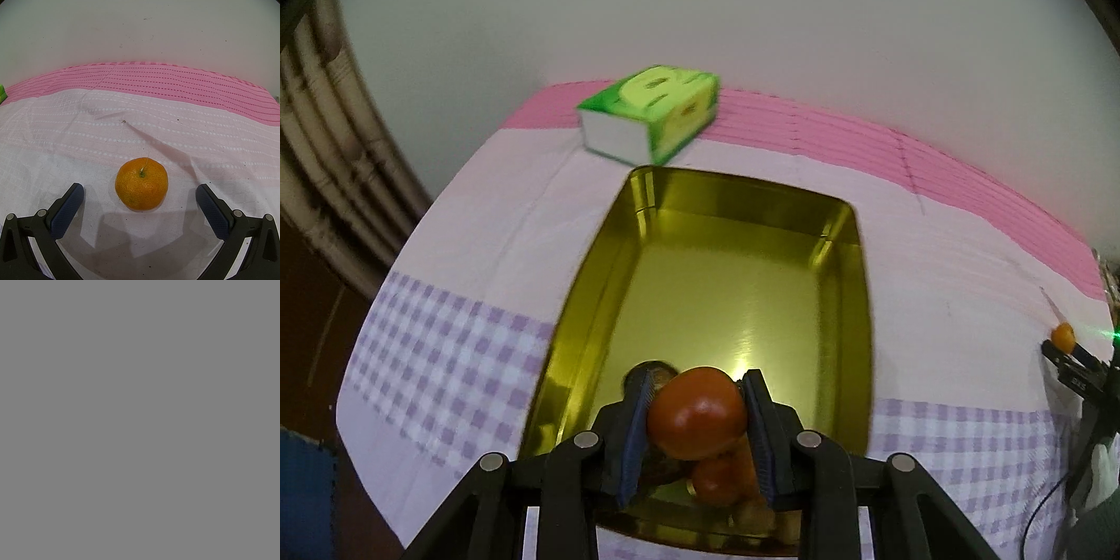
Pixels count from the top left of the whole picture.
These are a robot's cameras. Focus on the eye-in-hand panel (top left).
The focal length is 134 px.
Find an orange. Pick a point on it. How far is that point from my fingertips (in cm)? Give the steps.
Where the fingertips would meet: pixel (140, 182), depth ≈ 12.9 cm
Orange: pixel (141, 184), depth ≈ 9.0 cm
Forward = object depth - fingertip depth = 9.0 - 12.9 = -3.9 cm
Right of the fingertips ≈ 0.1 cm
Down from the fingertips ≈ -1.0 cm
Total distance = √(forward² + right² + down²) = √((-3.9)² + 0.1² + (-1.0)²) = 4.0 cm
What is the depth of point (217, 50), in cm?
21.9
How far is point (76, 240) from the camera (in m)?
0.082
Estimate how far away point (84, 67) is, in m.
0.282
